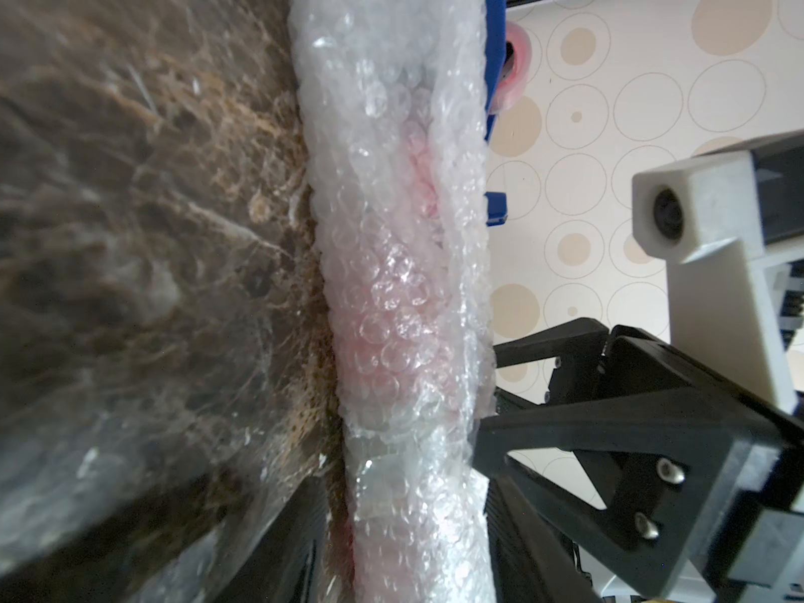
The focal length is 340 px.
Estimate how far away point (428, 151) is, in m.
0.111
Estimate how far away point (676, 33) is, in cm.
57.0
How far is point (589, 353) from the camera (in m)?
0.168
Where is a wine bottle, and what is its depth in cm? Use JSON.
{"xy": [383, 339], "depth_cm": 10.9}
